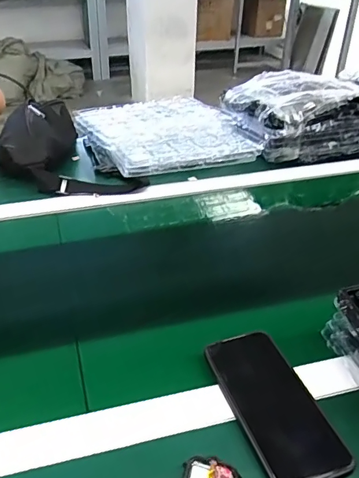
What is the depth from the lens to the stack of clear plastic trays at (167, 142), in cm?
95.4
